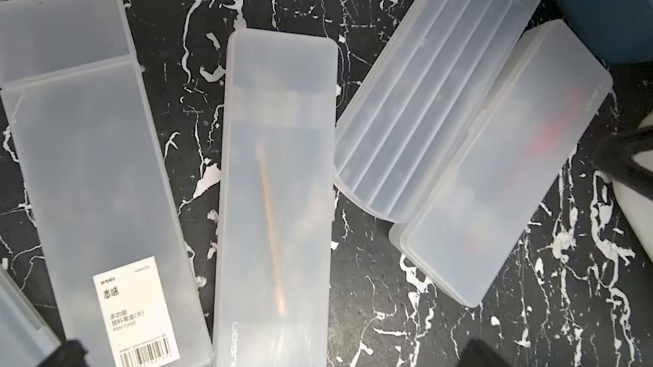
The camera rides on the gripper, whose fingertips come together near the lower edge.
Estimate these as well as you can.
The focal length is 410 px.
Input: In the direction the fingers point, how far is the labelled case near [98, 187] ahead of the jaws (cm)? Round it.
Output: 12 centimeters forward.
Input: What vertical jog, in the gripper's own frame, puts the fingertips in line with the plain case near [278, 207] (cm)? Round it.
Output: The up/down offset of the plain case near [278, 207] from the tool axis, in the gripper's own frame, is 6 centimeters down.
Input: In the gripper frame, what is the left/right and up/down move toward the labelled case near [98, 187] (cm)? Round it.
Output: It's 10 centimeters to the left and 4 centimeters down.
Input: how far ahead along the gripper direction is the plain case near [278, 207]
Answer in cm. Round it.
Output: 14 centimeters forward.
